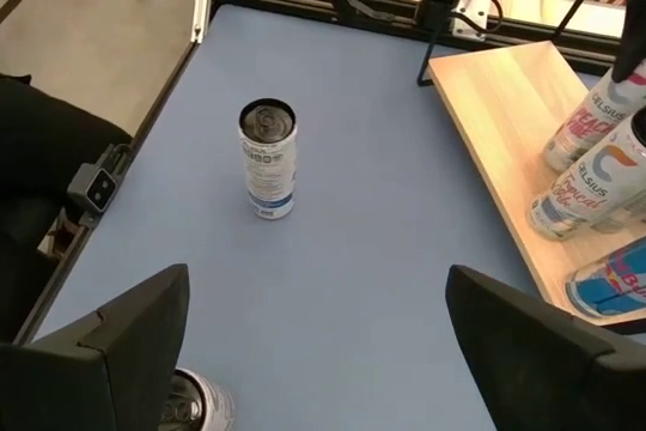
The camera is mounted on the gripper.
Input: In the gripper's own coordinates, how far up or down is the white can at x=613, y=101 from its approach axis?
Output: 0.031 meters up
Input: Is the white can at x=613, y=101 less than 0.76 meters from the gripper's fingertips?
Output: Yes
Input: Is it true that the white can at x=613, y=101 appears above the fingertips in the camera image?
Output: Yes
